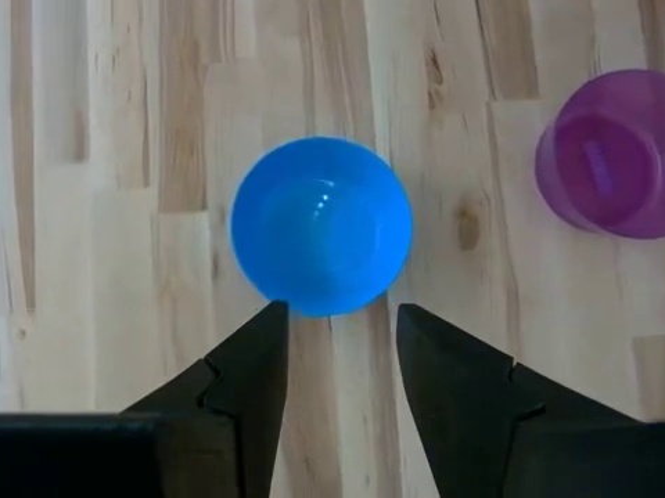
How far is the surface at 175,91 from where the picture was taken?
Maybe 34.5 centimeters.
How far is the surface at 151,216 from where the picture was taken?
Maybe 33.5 centimeters.
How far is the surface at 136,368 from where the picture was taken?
Maybe 32.4 centimeters.
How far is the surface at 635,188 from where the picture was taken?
Maybe 35.9 centimeters.
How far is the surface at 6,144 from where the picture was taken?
Maybe 33.3 centimeters.
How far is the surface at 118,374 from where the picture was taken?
Maybe 32.3 centimeters.
